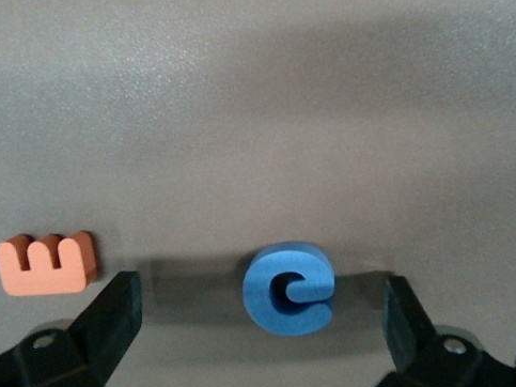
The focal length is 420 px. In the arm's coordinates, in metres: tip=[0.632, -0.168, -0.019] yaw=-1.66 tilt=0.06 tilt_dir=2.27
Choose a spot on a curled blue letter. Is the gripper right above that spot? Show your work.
Curled blue letter: pixel (288, 283)
Going straight down, the gripper lands at: (262, 294)
Gap right in the picture ~ 0.012 m
Gap up in the picture ~ 0.015 m
Picture right, in the arm's axes = (cos(yaw), sin(yaw)) = (cos(-1.66), sin(-1.66)) = (-0.089, -0.996)
Picture up, in the arm's axes = (-sin(yaw), cos(yaw)) = (0.996, -0.089)
Move = gap right * picture right + gap up * picture up = 0.012 * (-0.089, -0.996) + 0.015 * (0.996, -0.089) = (0.014, -0.013) m
Goal = tip + move = (0.632, -0.168) + (0.014, -0.013) = (0.646, -0.181) m
Length of the move = sqrt(0.014**2 + (-0.013)**2) = 0.019 m
Lined up (within 0.02 m)? 0.019 < 0.02, so yes
